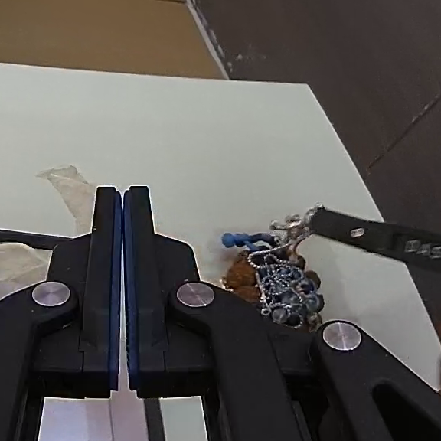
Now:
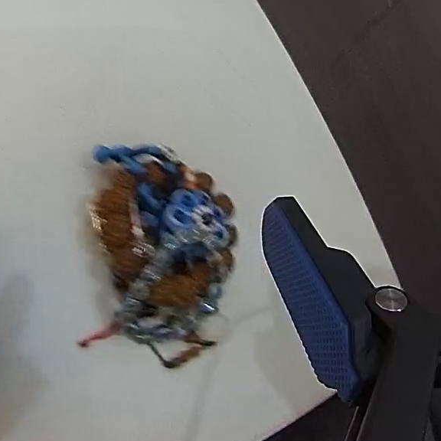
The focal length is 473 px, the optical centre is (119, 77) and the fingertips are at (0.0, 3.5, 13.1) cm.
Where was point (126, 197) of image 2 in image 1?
[252, 272]
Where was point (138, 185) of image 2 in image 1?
[257, 264]
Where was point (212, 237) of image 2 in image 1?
[310, 302]
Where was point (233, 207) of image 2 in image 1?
[319, 280]
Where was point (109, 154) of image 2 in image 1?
[233, 240]
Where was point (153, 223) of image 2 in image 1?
[271, 292]
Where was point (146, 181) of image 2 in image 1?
[263, 261]
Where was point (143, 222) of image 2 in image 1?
[266, 291]
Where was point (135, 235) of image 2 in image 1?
[262, 300]
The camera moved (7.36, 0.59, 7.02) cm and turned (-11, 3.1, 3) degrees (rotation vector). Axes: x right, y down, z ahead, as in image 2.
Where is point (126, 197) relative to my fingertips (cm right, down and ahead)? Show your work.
Match in image 1: (252, 272)
Lens distortion: too large to triangulate
Depth by eye ≈ 24.3 cm
Right of the camera = (x − centre x) × depth ÷ focal length = (126 − 119) × 24.3 ÷ 473 = 0.4 cm
Down from the camera = (y − centre y) × depth ÷ focal length = (197 − 77) × 24.3 ÷ 473 = 6.2 cm
Offset = (right, down, depth) − fingertips = (0.4, 6.2, 24.3) − (0.0, 3.5, 13.1) = (0.4, 2.7, 11.2) cm
Would closing now pinch that exact spot? no
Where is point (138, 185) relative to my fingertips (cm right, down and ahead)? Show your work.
Match in image 1: (257, 264)
Lens distortion: too large to triangulate
Depth by eye ≈ 25.1 cm
Right of the camera = (x − centre x) × depth ÷ focal length = (138 − 119) × 25.1 ÷ 473 = 1.0 cm
Down from the camera = (y − centre y) × depth ÷ focal length = (185 − 77) × 25.1 ÷ 473 = 5.7 cm
Offset = (right, down, depth) − fingertips = (1.0, 5.7, 25.1) − (0.0, 3.5, 13.1) = (1.0, 2.2, 12.0) cm
Would closing now pinch that exact spot? no
